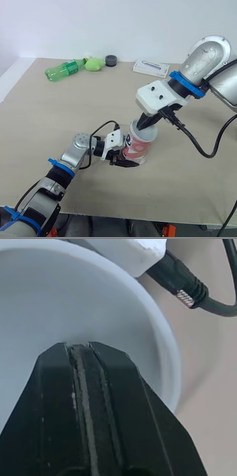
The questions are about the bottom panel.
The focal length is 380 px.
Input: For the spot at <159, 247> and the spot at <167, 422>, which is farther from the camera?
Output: The spot at <159, 247> is further.
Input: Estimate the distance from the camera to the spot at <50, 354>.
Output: It's roughly 8.7 cm from the lens.
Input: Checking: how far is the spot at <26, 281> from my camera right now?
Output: Close to 9.0 cm.
